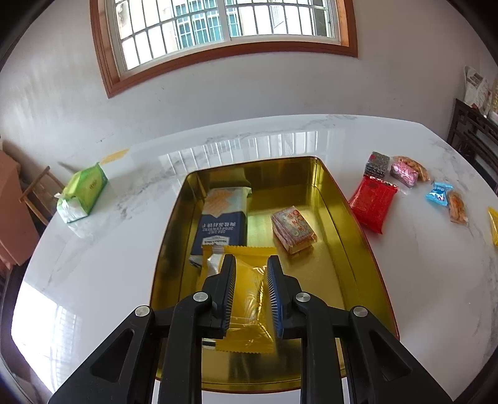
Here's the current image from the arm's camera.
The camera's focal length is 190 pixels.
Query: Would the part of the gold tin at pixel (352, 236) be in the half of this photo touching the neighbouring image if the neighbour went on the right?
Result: yes
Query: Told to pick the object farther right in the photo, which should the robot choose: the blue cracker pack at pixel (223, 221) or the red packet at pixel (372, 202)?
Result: the red packet
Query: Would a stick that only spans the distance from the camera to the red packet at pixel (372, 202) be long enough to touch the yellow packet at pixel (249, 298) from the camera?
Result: yes
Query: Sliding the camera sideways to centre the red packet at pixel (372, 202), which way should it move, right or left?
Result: right
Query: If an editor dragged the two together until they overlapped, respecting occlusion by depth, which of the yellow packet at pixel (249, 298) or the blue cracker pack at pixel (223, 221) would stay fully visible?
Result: the yellow packet
